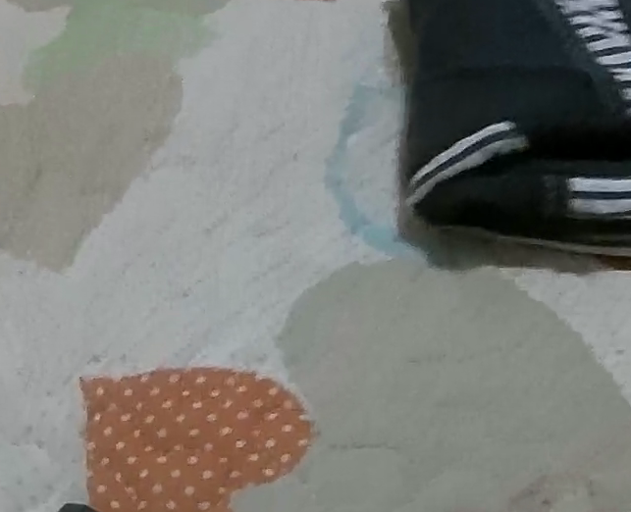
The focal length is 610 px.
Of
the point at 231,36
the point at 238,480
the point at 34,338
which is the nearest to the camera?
the point at 238,480

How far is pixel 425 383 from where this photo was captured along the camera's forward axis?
15.7cm

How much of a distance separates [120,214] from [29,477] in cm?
9.2

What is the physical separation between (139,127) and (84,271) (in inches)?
2.79

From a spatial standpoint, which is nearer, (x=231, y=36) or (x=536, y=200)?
(x=536, y=200)

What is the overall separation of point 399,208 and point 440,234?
17 millimetres

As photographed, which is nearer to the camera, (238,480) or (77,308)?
(238,480)

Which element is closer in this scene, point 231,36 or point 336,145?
point 336,145

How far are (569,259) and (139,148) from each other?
157 millimetres

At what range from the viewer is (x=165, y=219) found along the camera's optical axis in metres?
0.193

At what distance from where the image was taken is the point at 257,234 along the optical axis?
189 millimetres

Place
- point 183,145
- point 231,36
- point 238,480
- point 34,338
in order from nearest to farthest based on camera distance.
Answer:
point 238,480 → point 34,338 → point 183,145 → point 231,36

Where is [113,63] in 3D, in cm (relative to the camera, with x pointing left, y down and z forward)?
(9.3, -9.0, 25.7)

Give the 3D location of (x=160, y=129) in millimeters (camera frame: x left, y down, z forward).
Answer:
(59, -49, 223)

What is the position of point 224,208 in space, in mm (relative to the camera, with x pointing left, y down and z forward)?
(30, -16, 197)

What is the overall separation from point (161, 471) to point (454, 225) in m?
0.113

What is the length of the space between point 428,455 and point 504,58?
121mm

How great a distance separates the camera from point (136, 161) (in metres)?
0.212

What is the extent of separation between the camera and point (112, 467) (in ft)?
0.453

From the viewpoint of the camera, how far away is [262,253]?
18.4cm

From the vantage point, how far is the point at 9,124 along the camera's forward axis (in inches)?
9.03

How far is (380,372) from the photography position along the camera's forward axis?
158 millimetres

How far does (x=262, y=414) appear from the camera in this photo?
14.9 cm
